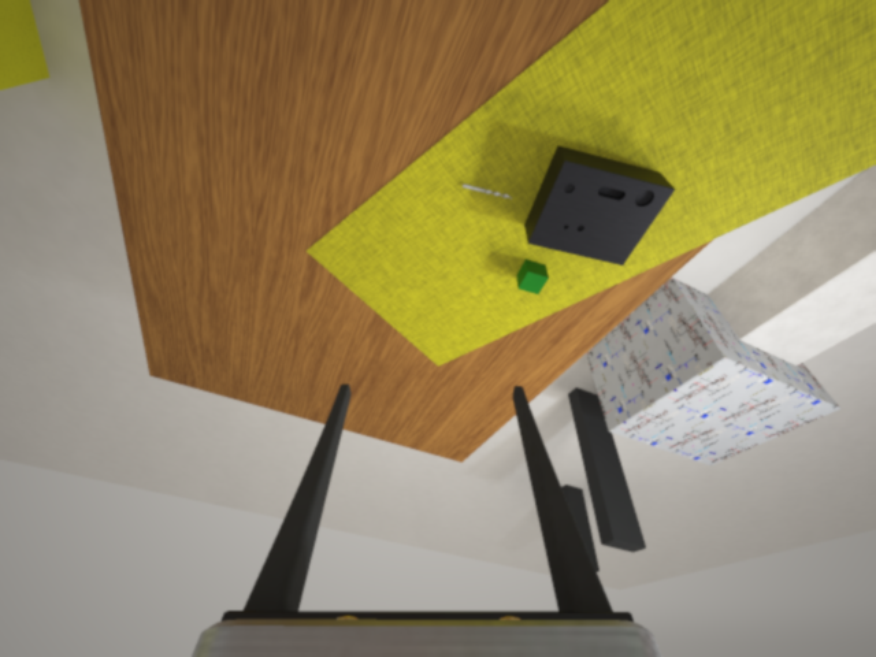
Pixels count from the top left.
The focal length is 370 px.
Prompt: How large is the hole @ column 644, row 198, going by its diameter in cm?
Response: 2

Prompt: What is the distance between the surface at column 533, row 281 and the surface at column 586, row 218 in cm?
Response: 11

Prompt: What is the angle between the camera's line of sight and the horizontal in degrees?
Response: 46

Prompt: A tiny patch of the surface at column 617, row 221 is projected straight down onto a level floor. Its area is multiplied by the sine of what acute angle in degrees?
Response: 90

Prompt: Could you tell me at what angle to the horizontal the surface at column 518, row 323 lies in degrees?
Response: 2

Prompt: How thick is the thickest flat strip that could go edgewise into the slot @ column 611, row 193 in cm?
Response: 1

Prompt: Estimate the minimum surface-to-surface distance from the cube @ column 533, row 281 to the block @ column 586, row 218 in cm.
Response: 5

